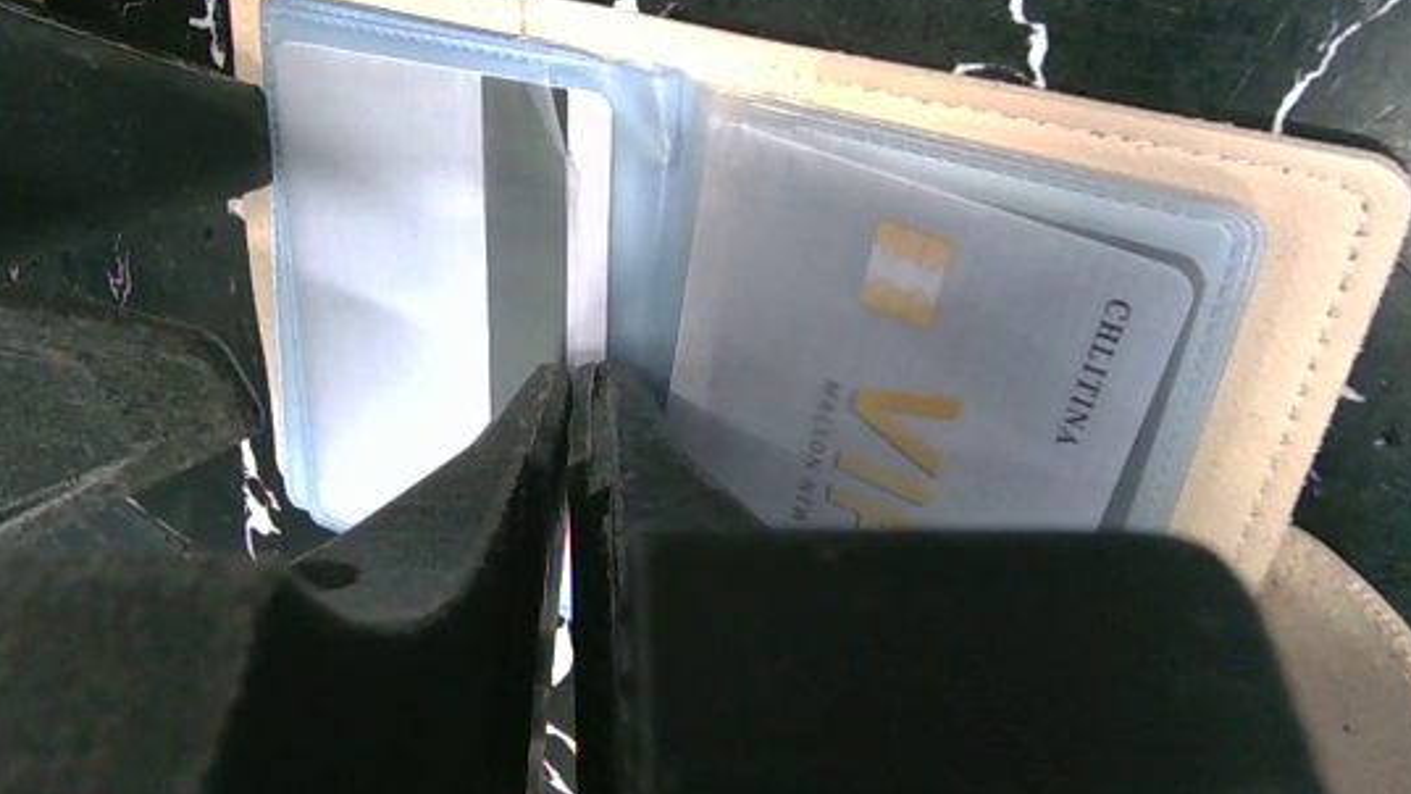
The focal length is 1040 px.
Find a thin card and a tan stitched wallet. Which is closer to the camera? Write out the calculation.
Thin card: at (905, 353), depth ≈ 11.9 cm
Tan stitched wallet: at (1330, 209), depth ≈ 9.7 cm
Compare the depths: 9.7 < 11.9
Closer: tan stitched wallet
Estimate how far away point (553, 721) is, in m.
0.079
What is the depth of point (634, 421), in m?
0.114
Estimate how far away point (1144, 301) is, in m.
0.105
